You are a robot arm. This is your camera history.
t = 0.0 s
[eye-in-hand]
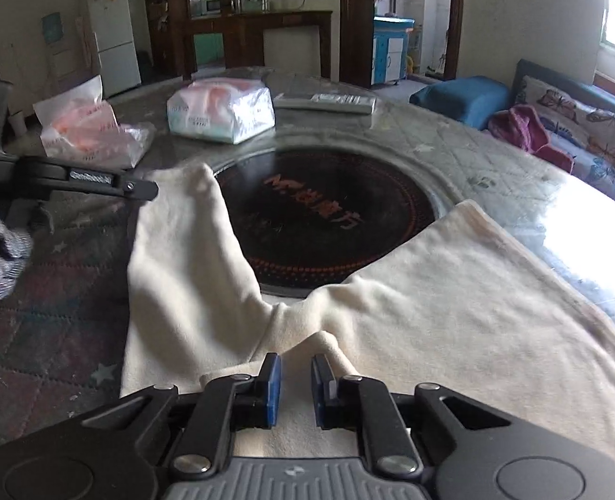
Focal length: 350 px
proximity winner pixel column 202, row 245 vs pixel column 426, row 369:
pixel column 426, row 369
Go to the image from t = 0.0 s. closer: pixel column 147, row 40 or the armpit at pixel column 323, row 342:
armpit at pixel column 323, row 342
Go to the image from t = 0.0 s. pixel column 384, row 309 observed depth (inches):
8.3
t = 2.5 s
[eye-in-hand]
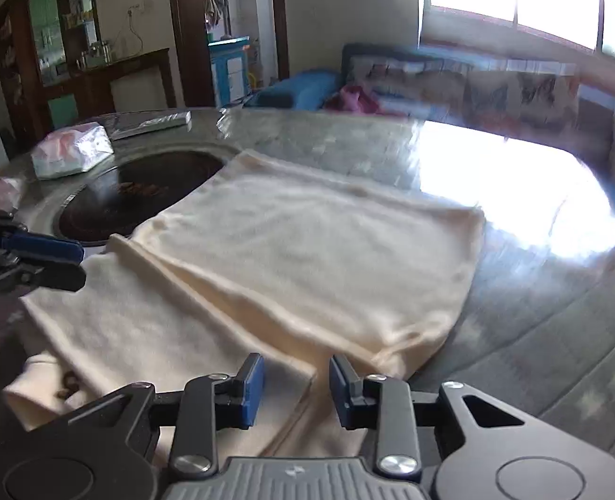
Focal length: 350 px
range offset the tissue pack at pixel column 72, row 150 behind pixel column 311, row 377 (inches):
11.2
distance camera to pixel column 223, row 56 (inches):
110.3
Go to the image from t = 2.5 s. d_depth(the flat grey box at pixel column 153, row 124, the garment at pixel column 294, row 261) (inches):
12.7
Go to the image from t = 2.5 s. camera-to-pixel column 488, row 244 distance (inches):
10.9
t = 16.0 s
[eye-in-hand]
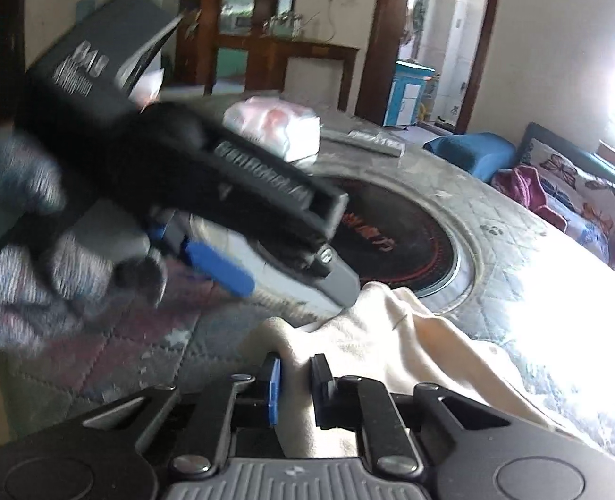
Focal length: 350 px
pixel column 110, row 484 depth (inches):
1.6
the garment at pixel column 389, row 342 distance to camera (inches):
7.8
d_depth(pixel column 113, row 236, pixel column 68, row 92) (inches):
1.4
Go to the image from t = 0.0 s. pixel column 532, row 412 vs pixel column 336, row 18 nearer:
pixel column 532, row 412
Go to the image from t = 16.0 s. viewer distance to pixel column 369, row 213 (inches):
15.2
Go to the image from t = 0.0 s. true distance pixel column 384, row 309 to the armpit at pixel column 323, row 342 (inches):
2.7
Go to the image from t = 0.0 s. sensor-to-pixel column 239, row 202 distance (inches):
12.5
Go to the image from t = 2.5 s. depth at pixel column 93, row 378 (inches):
6.2
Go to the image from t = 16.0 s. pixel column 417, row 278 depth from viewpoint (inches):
12.0
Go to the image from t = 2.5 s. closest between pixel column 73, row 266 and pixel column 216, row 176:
pixel column 73, row 266
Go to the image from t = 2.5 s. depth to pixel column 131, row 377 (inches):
6.2
